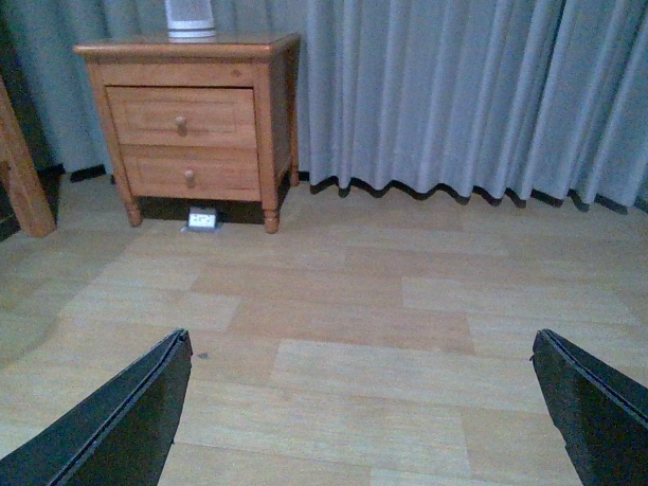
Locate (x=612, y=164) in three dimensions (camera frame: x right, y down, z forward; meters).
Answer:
(0.886, -0.241, 1.285)

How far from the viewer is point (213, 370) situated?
797 millimetres

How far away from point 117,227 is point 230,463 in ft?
2.956

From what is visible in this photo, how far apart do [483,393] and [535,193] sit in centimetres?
96.2

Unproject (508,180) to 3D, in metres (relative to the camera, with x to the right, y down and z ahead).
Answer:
(0.600, -0.203, 1.367)

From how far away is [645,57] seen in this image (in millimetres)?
1098

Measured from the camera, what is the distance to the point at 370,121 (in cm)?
131.6

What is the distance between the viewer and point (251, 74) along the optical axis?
986 mm

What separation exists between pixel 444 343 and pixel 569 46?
0.886m

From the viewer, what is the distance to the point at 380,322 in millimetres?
913

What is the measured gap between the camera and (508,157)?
1294 millimetres

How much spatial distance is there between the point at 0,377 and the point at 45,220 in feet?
1.958

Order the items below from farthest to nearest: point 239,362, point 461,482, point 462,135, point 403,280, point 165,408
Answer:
1. point 462,135
2. point 403,280
3. point 239,362
4. point 461,482
5. point 165,408

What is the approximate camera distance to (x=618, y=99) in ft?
3.839

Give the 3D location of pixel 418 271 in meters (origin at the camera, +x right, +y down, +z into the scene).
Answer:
(0.241, 0.073, 1.071)

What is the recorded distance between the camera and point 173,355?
0.090m

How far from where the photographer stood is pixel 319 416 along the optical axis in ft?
2.322

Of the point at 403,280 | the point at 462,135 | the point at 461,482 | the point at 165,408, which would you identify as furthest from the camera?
the point at 462,135

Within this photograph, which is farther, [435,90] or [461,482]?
[435,90]

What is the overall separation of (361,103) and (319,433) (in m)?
0.966

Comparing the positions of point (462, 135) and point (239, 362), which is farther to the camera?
point (462, 135)

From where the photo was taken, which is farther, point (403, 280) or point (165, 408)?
point (403, 280)

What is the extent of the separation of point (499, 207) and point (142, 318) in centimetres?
111.2
